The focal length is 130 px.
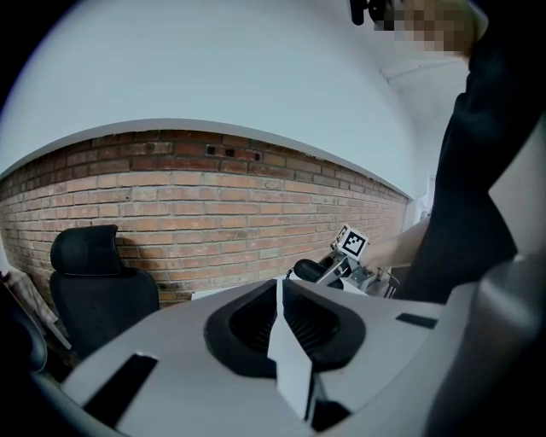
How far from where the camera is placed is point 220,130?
0.38 meters

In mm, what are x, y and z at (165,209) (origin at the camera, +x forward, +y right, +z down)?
(416, -426, -32)

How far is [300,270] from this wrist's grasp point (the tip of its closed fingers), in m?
0.27

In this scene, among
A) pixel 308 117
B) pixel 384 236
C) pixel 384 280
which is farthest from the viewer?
pixel 384 280

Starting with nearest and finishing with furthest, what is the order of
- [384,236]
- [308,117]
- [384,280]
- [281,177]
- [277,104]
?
[277,104], [308,117], [281,177], [384,236], [384,280]

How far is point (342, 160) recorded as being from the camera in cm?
61.4

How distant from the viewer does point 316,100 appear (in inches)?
17.54

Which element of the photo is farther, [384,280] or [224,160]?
[384,280]

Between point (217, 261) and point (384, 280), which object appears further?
point (384, 280)

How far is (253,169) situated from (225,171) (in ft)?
0.40

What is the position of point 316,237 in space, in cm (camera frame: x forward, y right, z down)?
(79.3, 26.7, 12.7)

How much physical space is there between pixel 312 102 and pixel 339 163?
36.8 centimetres

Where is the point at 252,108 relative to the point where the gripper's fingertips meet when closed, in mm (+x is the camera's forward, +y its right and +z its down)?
(242, -81, -418)

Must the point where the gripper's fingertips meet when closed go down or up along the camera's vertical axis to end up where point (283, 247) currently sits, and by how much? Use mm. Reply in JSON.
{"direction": "down", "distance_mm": 112}

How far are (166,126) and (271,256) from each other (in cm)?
72.0

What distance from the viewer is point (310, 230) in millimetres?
758

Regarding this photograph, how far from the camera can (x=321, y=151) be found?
0.53 meters

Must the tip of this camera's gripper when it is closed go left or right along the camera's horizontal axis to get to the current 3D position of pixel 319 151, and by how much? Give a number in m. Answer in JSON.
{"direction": "right", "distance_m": 0.200}

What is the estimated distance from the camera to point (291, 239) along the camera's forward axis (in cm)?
70.6

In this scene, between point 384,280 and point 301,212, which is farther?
point 384,280

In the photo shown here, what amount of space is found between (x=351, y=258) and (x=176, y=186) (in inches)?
25.03

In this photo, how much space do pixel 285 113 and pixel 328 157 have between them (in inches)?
12.62

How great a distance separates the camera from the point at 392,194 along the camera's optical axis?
1.33 m

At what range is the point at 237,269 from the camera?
0.60m

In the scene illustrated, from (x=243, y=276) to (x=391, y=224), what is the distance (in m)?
2.06

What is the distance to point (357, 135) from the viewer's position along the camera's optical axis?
603 millimetres

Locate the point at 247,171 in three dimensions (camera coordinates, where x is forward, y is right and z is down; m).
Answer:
(0.534, -0.114, -0.203)
